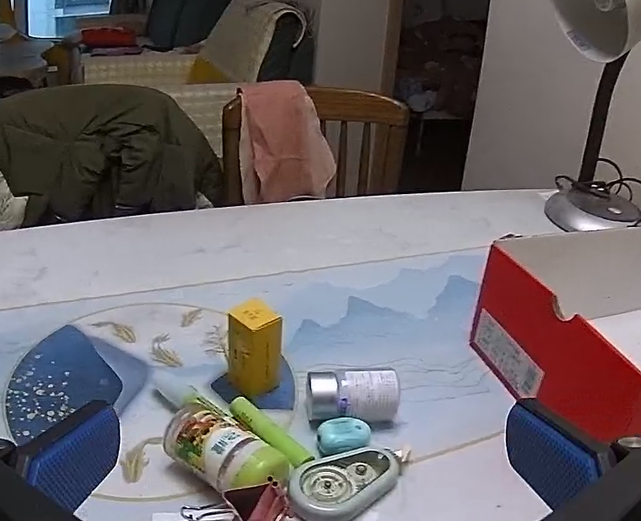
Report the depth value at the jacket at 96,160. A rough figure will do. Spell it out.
one hundred thirty-five centimetres
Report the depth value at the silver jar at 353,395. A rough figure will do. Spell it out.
forty-five centimetres
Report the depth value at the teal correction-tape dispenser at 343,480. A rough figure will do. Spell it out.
forty centimetres
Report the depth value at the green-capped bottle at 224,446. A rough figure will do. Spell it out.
thirty-eight centimetres
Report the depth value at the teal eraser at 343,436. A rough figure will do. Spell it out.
forty-three centimetres
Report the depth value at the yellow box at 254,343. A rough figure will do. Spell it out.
forty-six centimetres
